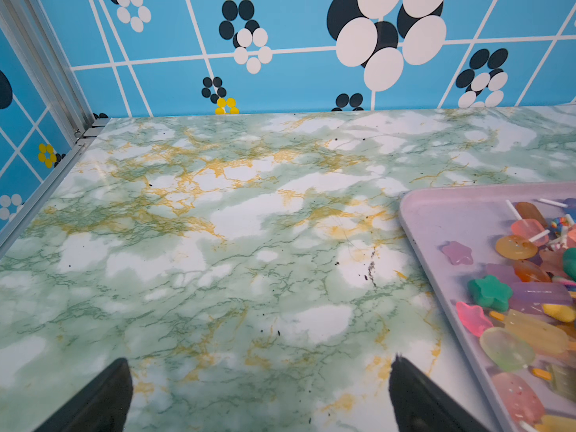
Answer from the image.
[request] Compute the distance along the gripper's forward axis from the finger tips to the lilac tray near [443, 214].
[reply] Approx. 161 mm.
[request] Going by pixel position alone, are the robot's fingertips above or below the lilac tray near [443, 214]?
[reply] In the frame, the robot's fingertips are below the lilac tray near [443, 214].
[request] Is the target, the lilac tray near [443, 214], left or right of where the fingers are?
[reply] The answer is right.
